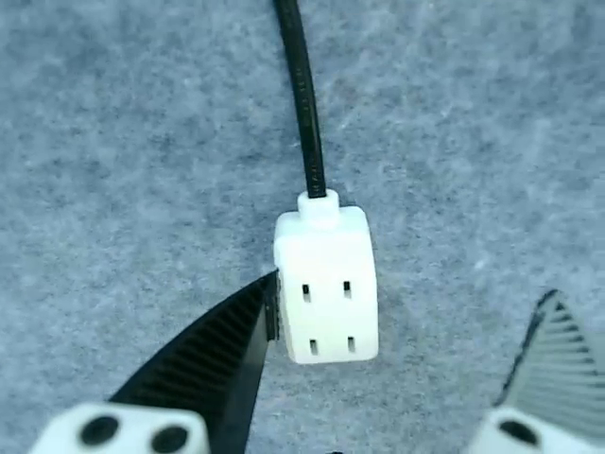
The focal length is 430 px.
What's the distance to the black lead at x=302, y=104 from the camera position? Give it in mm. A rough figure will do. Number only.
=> 110
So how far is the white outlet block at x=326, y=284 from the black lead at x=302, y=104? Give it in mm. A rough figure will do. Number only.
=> 50
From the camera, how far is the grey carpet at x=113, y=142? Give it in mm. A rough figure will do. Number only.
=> 119
